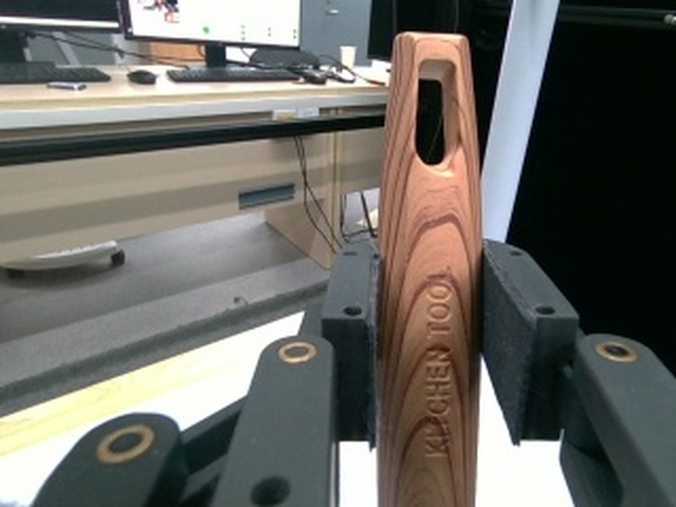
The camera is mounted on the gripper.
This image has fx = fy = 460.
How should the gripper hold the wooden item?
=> Keep a firm, even grip on its flat sides so it doesn't slip or twist.
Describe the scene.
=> A dark gripper holds an upright wooden-looking handle with a slot near its top, above a bright white surface. Behind it is an office-like room with a long desk holding monitors, keyboards and a mouse. Cables hang below the desk, and the right side of the view is mostly black.
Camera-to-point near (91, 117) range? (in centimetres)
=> Approx. 121.7 cm.
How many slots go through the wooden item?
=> There is one slot, near the top.
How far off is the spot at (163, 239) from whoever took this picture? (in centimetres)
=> Approx. 215.7 cm.
